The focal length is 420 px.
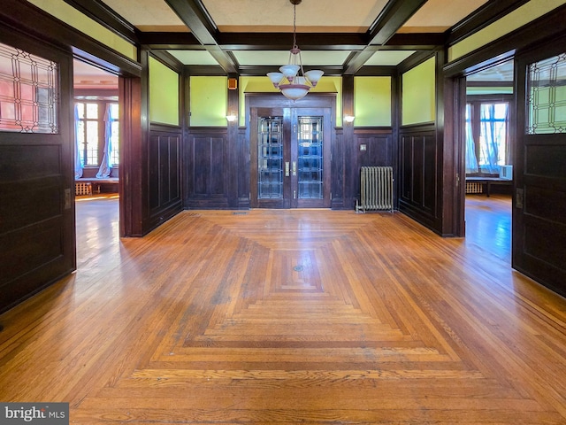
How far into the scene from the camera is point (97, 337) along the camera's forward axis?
3037 mm

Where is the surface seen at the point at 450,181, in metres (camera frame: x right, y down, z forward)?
(2.60, -0.47, 6.55)

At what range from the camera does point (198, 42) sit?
20.8 feet

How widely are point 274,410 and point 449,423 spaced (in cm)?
87

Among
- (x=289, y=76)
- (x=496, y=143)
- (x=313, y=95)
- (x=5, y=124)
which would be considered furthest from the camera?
(x=496, y=143)

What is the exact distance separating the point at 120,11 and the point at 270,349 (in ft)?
15.3

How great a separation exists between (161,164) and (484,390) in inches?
257

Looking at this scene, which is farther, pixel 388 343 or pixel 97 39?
pixel 97 39

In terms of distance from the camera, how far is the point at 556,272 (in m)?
3.95

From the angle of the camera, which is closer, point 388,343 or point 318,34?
point 388,343

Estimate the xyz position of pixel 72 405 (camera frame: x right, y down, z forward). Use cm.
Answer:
(-110, 101, 222)

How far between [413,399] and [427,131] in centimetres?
589

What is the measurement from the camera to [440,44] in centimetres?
634

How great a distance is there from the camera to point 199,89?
916 cm

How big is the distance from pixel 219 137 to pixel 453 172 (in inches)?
197

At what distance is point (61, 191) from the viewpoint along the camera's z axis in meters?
4.38

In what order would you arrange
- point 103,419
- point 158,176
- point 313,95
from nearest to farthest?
point 103,419 → point 158,176 → point 313,95

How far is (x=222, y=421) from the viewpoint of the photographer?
2104 mm

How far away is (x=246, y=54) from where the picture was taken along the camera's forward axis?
7797 millimetres

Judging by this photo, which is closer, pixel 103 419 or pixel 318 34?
pixel 103 419

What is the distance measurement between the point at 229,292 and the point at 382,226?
421 centimetres

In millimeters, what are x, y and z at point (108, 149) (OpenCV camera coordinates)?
(-5330, -1930, 12898)

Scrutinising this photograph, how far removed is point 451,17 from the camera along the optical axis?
18.2 feet
